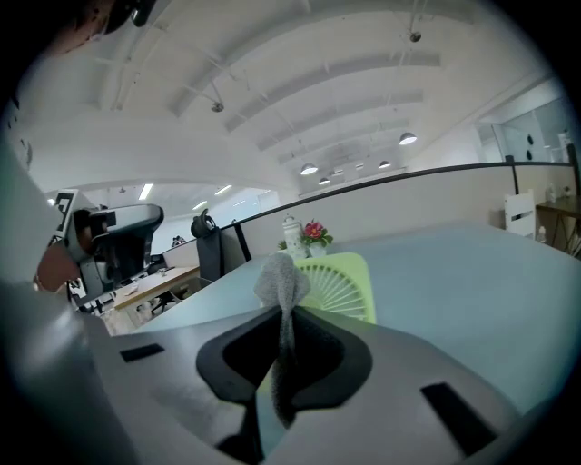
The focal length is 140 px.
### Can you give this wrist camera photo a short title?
Gripper at work in a bright office

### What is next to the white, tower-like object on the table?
A small pot of red flowers with green leaves is next to it.

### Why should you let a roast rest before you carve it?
Resting helps the meat keep its juices instead of losing them when it's cut.

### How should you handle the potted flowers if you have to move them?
Hold the pot gently and keep it upright.

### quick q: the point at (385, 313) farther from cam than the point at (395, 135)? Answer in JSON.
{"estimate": false}

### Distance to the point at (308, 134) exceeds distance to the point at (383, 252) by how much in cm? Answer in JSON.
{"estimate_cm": 344.2}

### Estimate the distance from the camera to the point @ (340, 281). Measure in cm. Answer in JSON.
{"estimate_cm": 13.9}

